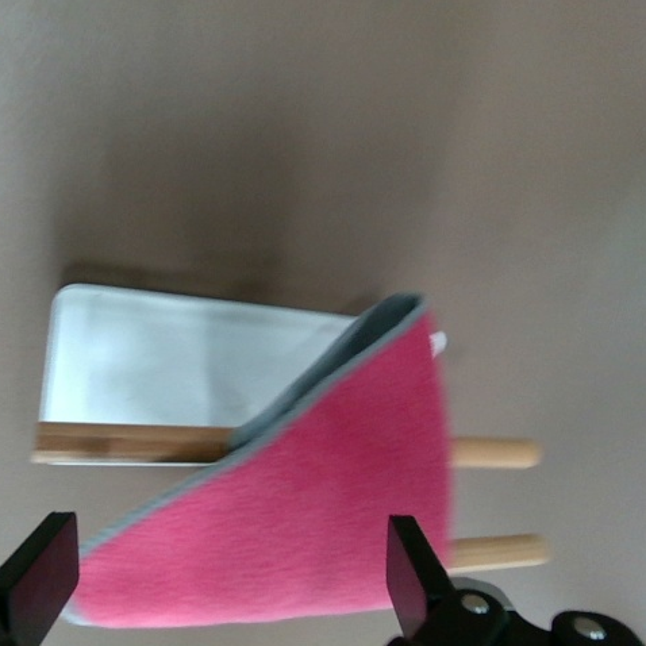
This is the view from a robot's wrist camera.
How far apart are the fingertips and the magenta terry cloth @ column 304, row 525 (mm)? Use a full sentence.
The gap between the jaw tips and the magenta terry cloth @ column 304, row 525 is about 39 millimetres.
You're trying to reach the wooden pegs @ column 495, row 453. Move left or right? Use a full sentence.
Relative to the gripper, the wooden pegs @ column 495, row 453 is on the right.
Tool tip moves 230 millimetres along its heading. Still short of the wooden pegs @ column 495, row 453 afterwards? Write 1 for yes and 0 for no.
0
